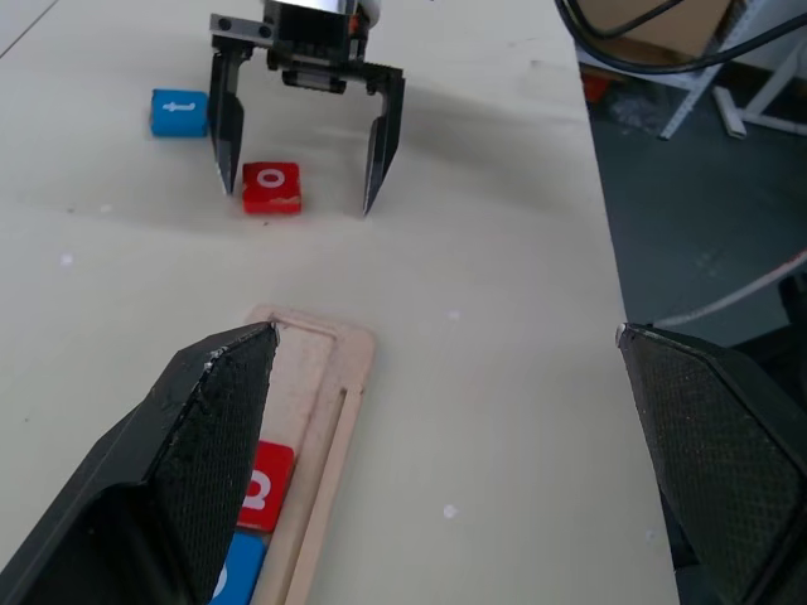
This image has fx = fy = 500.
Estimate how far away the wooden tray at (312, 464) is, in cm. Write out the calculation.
Physical size ≈ 10.6 cm
Endpoints: (310, 317), (314, 573)
Size in the image = √((314 - 310)² + (573 - 317)²) = 256 px
Depth = focal length × physical size / size in the image = 500 × 10.6 / 256 = 20.7 cm
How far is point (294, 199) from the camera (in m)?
0.27
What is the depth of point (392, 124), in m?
0.27
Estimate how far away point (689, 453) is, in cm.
7.8
